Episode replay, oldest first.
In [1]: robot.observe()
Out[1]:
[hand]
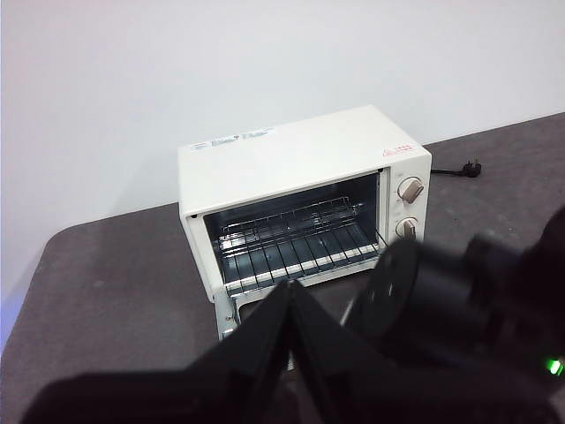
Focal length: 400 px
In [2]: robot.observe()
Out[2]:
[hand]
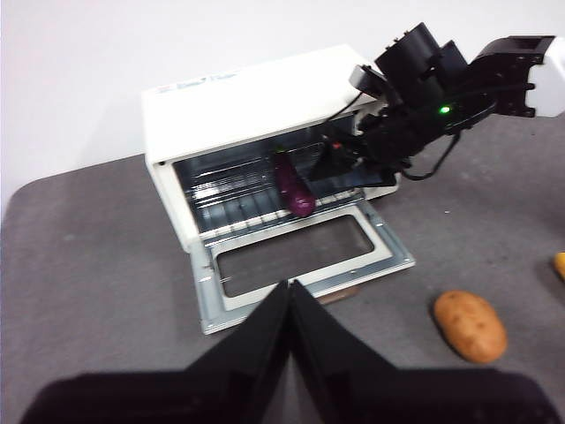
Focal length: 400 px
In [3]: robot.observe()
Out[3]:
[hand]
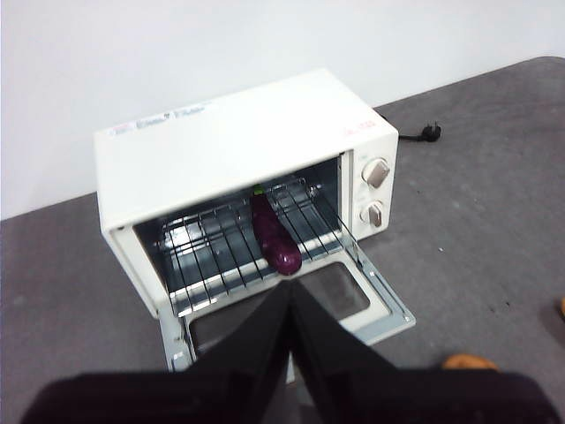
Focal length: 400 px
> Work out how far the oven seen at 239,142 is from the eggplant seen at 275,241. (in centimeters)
13.2
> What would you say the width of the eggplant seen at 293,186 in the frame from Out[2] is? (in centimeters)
3.9
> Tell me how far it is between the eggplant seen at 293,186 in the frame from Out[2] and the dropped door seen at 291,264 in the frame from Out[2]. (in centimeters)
12.9
